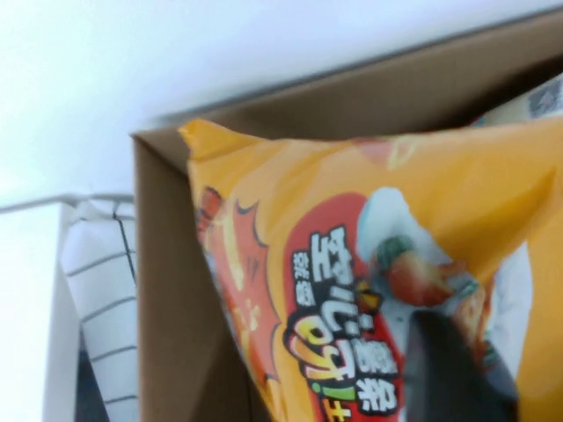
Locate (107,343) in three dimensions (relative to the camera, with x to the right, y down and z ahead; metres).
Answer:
(-0.138, 0.102, 0.434)

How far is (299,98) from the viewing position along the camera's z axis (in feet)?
0.99

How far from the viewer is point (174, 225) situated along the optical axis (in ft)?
1.06

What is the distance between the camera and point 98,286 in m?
0.43

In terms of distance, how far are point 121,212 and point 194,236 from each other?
0.410 ft

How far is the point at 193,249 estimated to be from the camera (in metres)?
0.34

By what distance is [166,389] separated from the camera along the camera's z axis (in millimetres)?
275

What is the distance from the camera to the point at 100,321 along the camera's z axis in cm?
43.4

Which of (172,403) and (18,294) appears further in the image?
(18,294)

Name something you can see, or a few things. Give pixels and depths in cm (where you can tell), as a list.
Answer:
- box wall (175, 334): 29.5 cm
- snack (291, 221)

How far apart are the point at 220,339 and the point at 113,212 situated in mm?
163

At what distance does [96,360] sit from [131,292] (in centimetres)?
6.0

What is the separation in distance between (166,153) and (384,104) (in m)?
0.13

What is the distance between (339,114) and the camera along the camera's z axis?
318mm

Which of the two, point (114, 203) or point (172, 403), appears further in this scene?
point (114, 203)

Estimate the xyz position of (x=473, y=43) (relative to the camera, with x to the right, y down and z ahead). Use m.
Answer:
(0.101, -0.090, 0.276)

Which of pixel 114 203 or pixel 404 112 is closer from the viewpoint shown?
pixel 404 112

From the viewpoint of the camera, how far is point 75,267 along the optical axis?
1.399 ft
